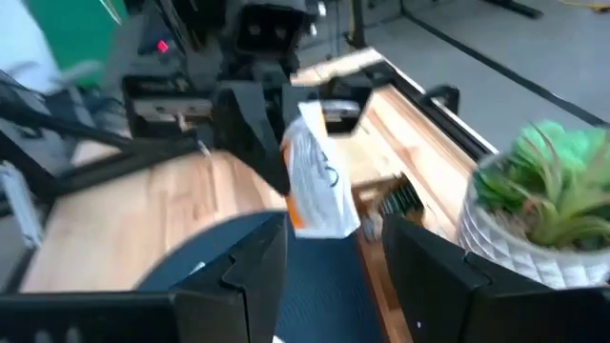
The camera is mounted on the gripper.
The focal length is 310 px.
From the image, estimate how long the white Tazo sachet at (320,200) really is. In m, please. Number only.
0.068
